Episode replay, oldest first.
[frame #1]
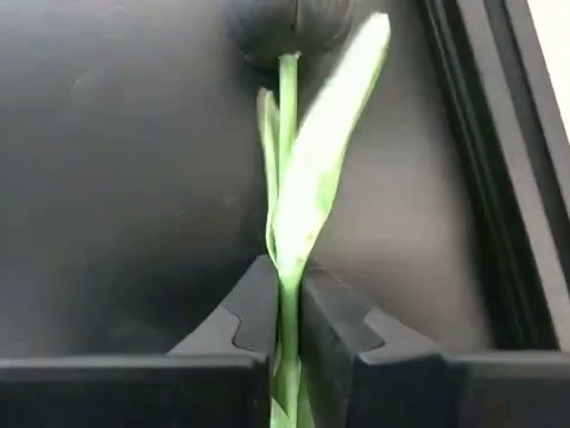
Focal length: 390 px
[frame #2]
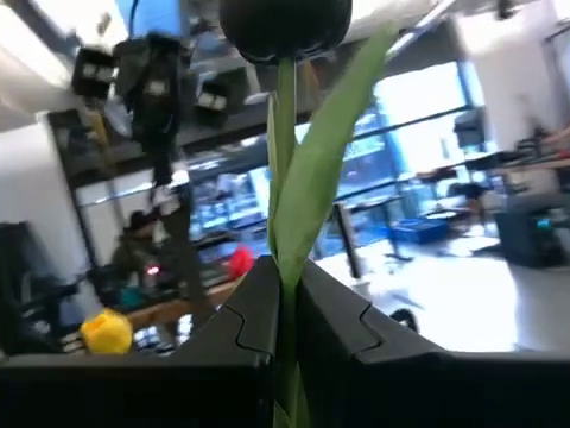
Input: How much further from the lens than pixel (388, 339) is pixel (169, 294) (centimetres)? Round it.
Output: by 169 cm
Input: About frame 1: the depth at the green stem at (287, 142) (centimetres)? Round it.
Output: The green stem at (287, 142) sits about 11 cm away.
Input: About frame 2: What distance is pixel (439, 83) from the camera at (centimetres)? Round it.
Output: 400 cm, roughly.
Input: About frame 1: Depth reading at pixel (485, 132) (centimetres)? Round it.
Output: Approximately 13 cm.
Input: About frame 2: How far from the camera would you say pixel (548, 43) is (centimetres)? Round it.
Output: Maybe 373 cm.
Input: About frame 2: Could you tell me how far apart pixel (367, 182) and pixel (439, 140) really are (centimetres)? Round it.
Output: roughly 82 cm
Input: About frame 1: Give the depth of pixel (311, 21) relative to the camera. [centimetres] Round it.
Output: Estimated at 10 cm.
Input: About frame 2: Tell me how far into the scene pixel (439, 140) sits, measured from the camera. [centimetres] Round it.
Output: Looks like 405 cm.
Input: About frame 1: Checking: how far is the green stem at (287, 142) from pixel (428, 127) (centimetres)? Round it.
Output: I get 5 cm.
